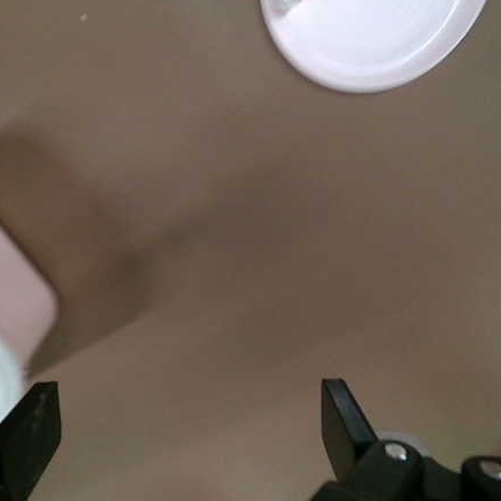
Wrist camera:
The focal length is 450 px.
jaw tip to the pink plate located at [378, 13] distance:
0.358 m.
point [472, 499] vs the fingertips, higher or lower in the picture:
Lower.
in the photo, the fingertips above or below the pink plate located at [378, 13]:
Below.
